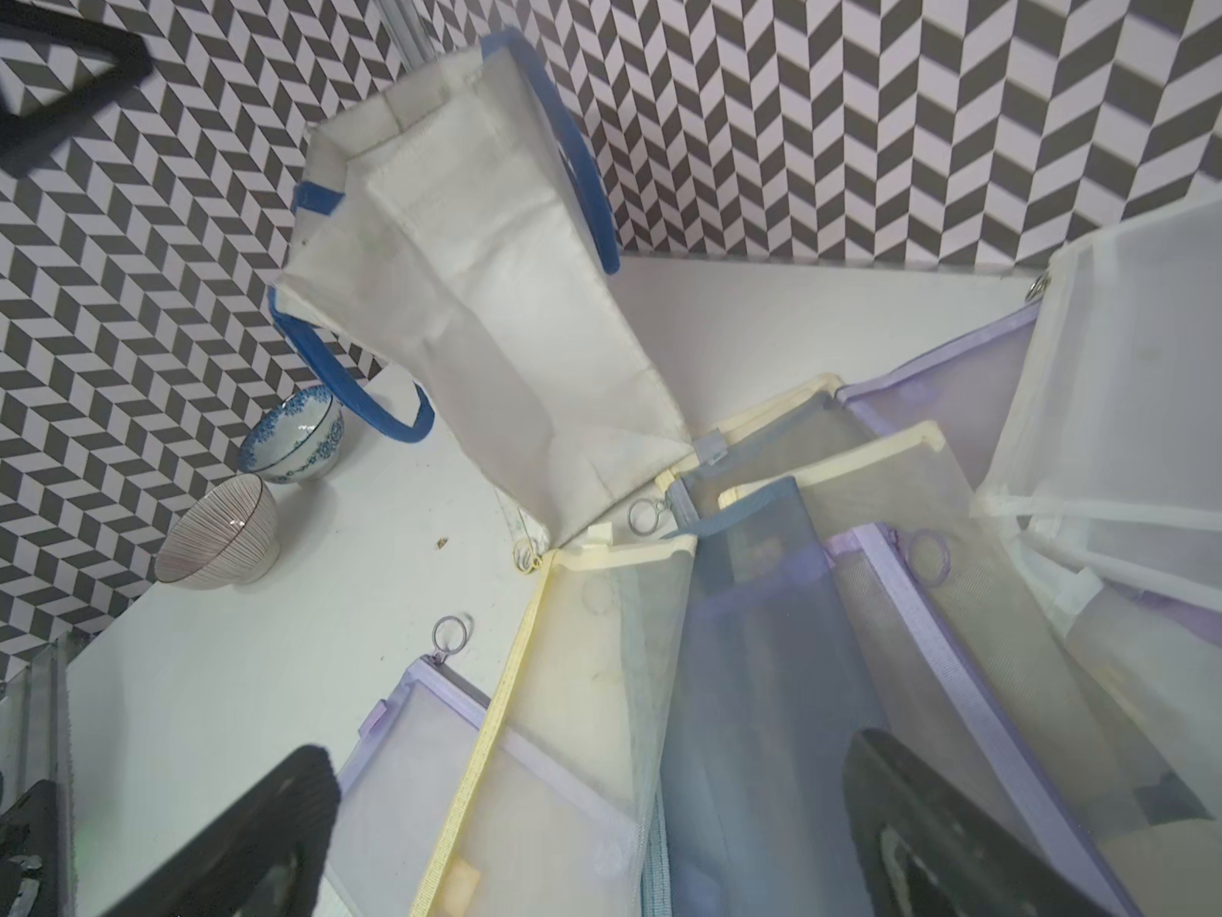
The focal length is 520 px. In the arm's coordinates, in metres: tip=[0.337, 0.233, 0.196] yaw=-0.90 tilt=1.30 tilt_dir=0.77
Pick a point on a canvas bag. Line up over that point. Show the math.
Canvas bag: at (454, 241)
Spot straight below the gripper: below the image
Offset right in the image ≈ -0.049 m
Offset up in the image ≈ 0.229 m
Image right, in the arm's axes = (cos(yaw), sin(yaw)) = (cos(-0.90), sin(-0.90)) = (0.622, -0.783)
Image up, in the arm's axes = (-sin(yaw), cos(yaw)) = (0.783, 0.622)
Move = offset right × image right + offset up × image up = -0.049 × (0.622, -0.783) + 0.229 × (0.783, 0.622) = (0.149, 0.181) m
Target = tip + move = (0.337, 0.233) + (0.149, 0.181) = (0.486, 0.414) m
Distance to move = √(0.149² + 0.181²) = 0.234 m
Lined up before the move (within 0.02 m)? 0.234 ≥ 0.02, so no
